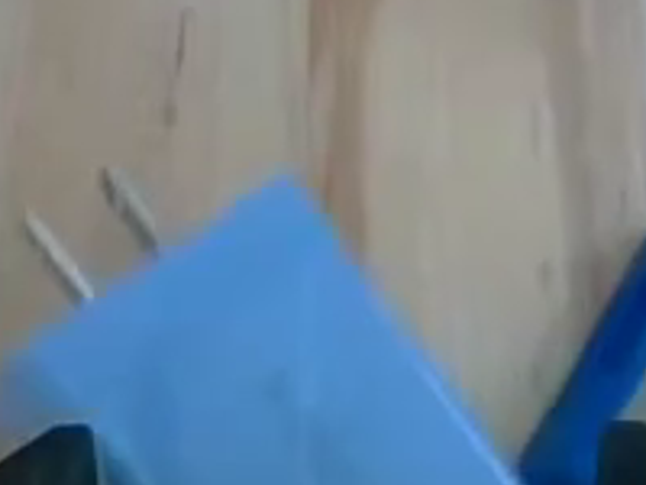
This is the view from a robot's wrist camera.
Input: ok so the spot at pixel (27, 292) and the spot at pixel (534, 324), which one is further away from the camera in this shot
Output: spot at pixel (534, 324)
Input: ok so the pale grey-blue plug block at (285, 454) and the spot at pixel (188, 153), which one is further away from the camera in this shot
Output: spot at pixel (188, 153)
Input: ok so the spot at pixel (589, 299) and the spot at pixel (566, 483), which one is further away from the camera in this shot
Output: spot at pixel (589, 299)
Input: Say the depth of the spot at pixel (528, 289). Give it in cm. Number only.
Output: 17.7
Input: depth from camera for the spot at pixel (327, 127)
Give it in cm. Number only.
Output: 17.3
